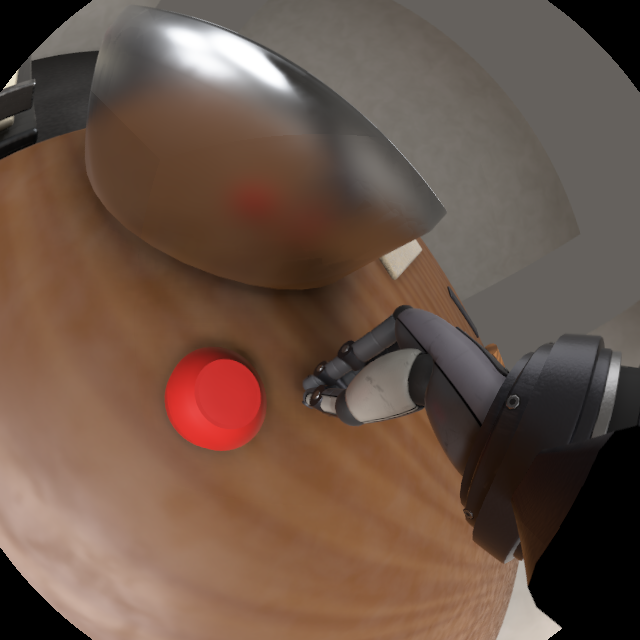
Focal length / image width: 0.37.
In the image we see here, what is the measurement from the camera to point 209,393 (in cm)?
9.5

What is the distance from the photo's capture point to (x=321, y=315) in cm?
22.1

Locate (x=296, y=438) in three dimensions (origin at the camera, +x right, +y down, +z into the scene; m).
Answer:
(-0.016, 0.082, 0.150)

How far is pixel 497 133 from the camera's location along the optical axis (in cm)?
240.2

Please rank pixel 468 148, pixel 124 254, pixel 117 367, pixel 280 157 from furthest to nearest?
pixel 468 148, pixel 124 254, pixel 117 367, pixel 280 157

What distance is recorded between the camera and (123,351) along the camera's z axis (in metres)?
0.098

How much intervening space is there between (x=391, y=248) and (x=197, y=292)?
14.0 cm

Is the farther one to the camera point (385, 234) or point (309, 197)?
point (385, 234)

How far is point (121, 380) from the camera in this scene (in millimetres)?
91

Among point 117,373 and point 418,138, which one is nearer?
point 117,373

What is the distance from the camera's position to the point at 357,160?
0.075 meters

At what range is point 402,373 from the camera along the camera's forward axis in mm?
75

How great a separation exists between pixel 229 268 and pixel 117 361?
86 millimetres

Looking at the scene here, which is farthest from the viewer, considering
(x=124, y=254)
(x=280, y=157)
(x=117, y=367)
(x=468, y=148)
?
(x=468, y=148)

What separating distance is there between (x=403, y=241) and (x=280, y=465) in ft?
0.566

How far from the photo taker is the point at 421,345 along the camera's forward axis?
8.2 cm

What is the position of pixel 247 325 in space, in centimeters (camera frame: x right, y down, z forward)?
(-5.2, 0.4, 16.3)

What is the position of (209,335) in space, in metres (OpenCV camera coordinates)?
(-0.071, 0.010, 0.140)

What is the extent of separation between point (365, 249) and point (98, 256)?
0.176 meters

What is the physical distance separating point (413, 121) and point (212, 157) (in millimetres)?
4877

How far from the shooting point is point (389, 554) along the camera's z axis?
0.143 metres

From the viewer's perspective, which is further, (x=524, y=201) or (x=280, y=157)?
(x=524, y=201)

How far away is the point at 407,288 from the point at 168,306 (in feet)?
1.287
